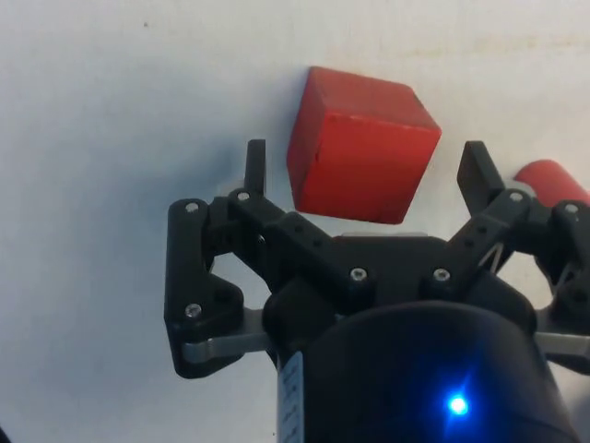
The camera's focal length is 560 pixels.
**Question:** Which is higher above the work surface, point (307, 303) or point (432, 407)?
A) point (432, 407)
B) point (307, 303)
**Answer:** A)

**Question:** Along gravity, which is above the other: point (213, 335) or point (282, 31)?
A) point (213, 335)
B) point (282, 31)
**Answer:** A)

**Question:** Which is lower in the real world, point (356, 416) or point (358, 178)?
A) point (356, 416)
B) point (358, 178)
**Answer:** B)

